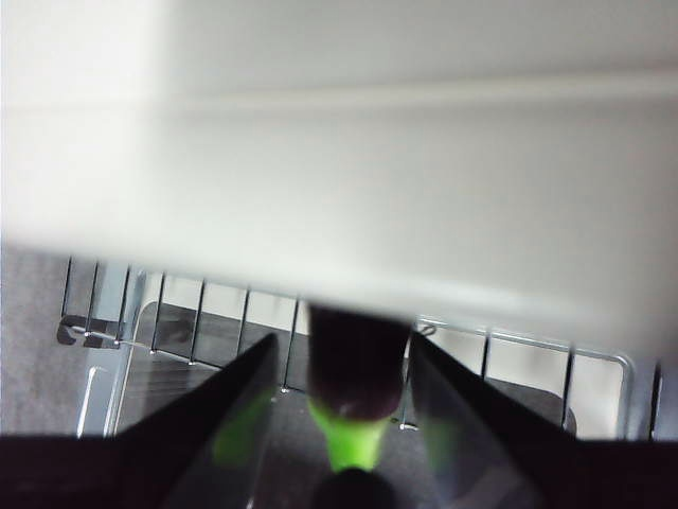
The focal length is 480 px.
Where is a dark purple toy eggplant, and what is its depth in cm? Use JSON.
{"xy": [355, 366], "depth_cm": 14.0}
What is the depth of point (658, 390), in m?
0.188
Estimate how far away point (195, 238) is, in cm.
8.2
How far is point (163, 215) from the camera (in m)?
0.083
